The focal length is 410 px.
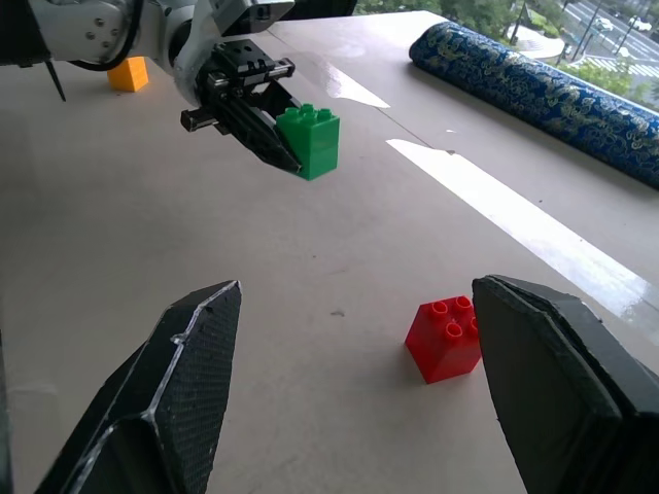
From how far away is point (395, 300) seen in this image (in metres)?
0.271

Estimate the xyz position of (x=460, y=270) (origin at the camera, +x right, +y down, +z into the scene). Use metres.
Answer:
(0.100, 0.017, 0.295)

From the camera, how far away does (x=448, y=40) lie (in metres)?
0.524

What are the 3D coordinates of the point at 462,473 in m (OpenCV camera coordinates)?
(0.068, 0.111, 0.197)

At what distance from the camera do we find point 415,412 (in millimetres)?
217

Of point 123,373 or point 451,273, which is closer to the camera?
point 123,373

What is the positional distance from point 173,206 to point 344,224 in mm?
134

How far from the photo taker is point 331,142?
0.884 ft

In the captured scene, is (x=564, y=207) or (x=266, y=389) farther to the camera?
(x=564, y=207)

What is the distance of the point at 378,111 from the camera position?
462mm

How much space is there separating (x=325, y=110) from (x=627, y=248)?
27.4cm

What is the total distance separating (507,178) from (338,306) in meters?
0.234

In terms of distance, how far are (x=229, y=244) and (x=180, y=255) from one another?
34mm

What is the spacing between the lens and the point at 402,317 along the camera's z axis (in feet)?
0.857

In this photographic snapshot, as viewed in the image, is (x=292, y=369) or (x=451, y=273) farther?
(x=451, y=273)

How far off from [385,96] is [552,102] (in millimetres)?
185

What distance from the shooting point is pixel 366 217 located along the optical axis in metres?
0.327

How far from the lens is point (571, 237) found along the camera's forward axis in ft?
1.098

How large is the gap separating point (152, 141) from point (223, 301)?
332 mm

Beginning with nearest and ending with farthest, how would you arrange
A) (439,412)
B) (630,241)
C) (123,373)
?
(123,373) < (439,412) < (630,241)

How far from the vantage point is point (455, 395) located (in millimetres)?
226

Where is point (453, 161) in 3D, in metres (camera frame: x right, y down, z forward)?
(0.128, -0.086, 0.401)

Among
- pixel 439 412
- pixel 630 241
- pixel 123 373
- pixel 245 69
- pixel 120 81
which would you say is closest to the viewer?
pixel 123 373
